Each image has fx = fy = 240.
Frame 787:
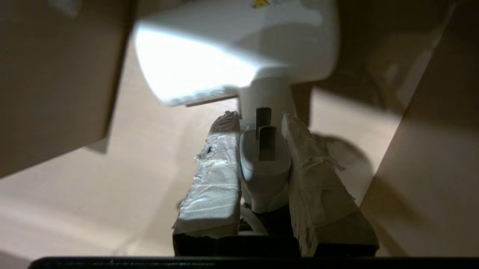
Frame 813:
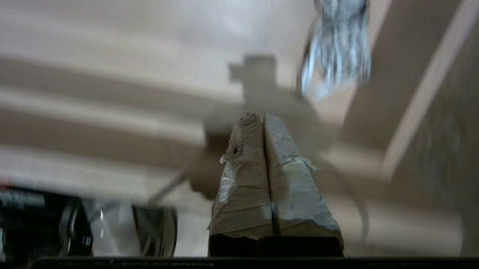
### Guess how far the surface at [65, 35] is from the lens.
The surface at [65, 35] lies at roughly 0.300 m from the camera.

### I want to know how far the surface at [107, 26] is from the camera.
Relative to the camera, the surface at [107, 26] sits at a depth of 0.295 m.

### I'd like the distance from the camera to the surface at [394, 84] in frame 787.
The image puts the surface at [394, 84] in frame 787 at a depth of 0.244 m.

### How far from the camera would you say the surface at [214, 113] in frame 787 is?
The surface at [214, 113] in frame 787 is at a depth of 0.253 m.

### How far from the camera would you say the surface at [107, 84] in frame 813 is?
Measured from the camera, the surface at [107, 84] in frame 813 is 0.317 m away.

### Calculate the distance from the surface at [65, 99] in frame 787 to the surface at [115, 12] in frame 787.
The estimated distance from the surface at [115, 12] in frame 787 to the surface at [65, 99] in frame 787 is 0.088 m.

